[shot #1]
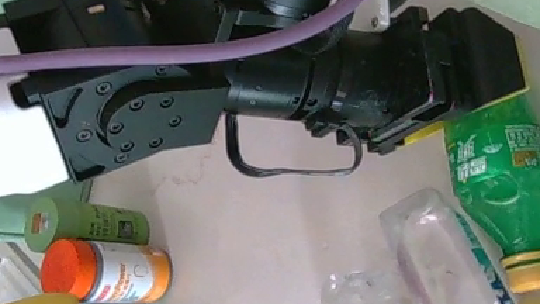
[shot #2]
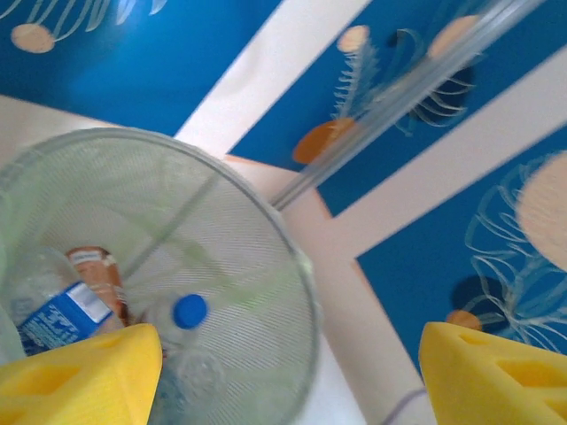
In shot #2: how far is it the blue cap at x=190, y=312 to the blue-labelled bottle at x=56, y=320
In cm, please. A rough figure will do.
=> ~10 cm
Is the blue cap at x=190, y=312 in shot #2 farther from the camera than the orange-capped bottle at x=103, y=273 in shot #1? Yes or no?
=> No
